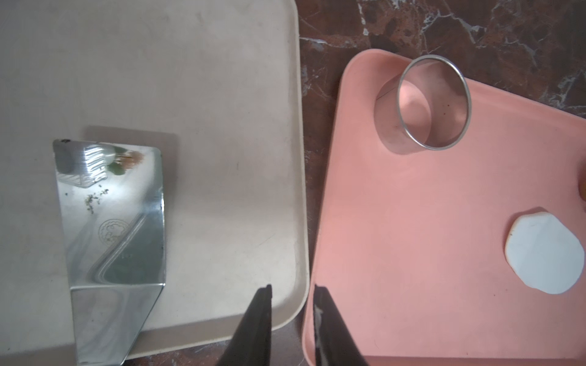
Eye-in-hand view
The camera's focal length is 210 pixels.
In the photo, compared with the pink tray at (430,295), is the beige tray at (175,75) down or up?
up

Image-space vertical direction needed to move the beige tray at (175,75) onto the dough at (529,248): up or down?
down

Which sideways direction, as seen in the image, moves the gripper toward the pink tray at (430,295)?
right

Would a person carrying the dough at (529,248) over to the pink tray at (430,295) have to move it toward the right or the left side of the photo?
left

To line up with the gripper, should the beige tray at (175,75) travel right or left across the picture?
right

